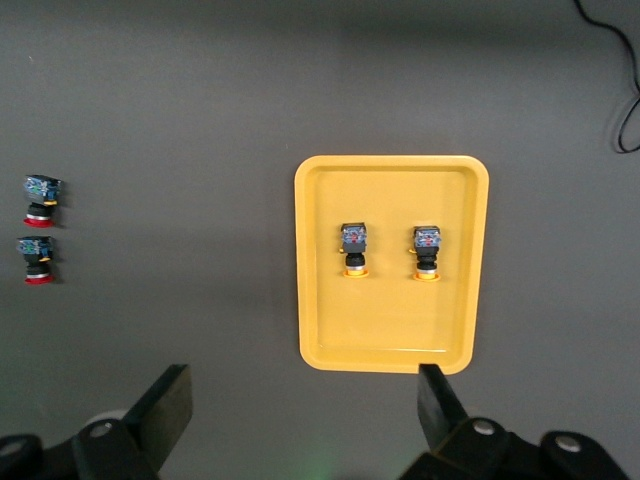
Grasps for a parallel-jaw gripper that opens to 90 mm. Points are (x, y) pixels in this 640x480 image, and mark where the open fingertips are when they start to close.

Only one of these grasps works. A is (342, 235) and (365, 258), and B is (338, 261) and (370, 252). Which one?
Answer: B

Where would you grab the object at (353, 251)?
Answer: [[337, 249], [372, 248]]

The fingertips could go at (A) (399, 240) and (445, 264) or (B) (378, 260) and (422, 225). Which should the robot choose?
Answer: A

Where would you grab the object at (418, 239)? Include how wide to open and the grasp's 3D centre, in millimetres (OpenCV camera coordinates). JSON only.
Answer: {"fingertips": [[407, 252], [443, 250]], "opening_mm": 52, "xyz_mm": [151, 15, 571]}

